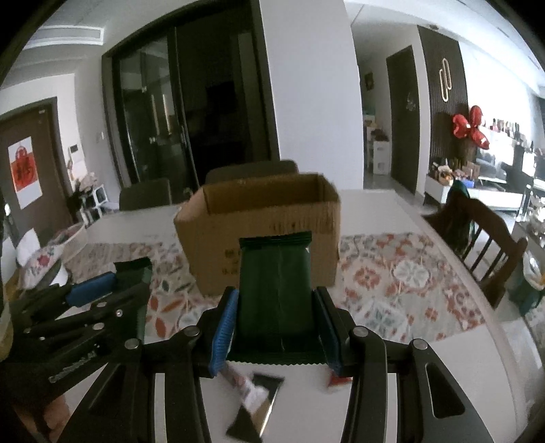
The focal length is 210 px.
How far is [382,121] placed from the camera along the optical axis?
299.8 cm

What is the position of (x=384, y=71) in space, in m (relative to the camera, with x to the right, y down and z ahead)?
(1.791, -2.695, 2.327)

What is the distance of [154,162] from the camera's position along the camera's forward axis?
1.609 metres

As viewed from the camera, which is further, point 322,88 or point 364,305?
point 322,88

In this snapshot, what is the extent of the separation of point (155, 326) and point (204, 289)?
0.114 meters

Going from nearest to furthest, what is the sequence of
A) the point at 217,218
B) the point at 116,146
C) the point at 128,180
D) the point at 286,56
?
the point at 217,218 < the point at 286,56 < the point at 116,146 < the point at 128,180

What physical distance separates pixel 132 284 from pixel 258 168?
69.3cm

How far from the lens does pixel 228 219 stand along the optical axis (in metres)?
0.263

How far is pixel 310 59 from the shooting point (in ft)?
3.307

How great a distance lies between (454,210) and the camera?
50.0 cm

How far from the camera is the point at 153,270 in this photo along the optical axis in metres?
0.427

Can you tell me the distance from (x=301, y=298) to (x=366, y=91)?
15.132ft

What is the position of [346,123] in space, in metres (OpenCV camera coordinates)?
(0.478, -0.752, 1.229)

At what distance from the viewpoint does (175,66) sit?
1.138 metres

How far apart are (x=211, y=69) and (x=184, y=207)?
1609 mm

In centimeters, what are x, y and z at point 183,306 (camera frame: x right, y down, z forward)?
(-16.2, 12.6, 32.8)

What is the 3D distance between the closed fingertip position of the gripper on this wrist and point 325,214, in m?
0.157

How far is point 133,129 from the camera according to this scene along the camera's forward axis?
1434 mm

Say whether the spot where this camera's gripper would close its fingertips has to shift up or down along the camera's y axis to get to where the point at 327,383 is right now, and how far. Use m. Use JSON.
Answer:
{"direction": "down", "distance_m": 0.138}

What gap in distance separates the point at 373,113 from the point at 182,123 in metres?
3.551

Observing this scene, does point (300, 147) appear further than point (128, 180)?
No

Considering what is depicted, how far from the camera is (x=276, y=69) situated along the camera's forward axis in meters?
1.066

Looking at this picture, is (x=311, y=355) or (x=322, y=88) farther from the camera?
(x=322, y=88)

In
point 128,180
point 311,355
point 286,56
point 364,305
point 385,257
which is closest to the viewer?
point 311,355

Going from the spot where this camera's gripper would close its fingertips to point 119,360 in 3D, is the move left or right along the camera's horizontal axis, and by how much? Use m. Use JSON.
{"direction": "left", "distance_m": 0.060}

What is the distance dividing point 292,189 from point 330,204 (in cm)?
14.9

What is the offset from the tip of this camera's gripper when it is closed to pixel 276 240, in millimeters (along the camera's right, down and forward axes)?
(0, -33, 14)
